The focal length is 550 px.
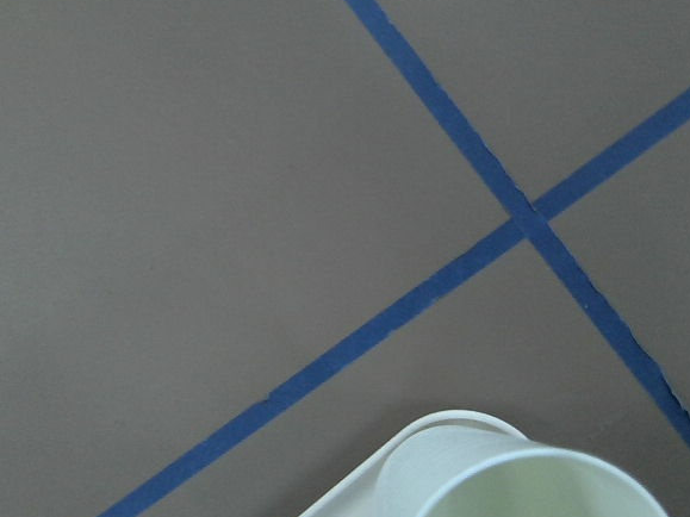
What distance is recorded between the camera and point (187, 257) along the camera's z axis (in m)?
0.243

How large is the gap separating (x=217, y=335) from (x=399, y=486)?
0.326ft

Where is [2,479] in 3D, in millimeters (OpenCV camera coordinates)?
(-156, 101, 249)

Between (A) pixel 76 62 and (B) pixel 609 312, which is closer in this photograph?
(B) pixel 609 312

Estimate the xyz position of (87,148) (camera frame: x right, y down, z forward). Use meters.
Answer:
(-0.116, -0.050, 0.252)

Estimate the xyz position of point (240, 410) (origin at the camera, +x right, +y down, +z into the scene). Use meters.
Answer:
(-0.045, 0.065, 0.235)

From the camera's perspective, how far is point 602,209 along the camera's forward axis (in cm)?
22.0

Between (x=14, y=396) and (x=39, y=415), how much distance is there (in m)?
0.015

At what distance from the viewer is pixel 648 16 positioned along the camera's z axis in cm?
22.1

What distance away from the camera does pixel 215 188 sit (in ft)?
0.795

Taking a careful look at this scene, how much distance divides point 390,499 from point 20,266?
193 millimetres

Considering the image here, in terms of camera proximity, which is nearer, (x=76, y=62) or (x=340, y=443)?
(x=340, y=443)

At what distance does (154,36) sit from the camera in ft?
0.819

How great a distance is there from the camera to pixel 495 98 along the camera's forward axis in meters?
0.228

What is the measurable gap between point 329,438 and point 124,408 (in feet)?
0.302

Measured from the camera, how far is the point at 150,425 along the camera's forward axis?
0.789 feet

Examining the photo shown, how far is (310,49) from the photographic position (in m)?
0.240

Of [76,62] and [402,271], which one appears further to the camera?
[76,62]

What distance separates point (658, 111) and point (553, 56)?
1.81 inches

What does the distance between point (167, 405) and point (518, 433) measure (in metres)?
0.146

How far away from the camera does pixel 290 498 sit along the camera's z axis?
230mm
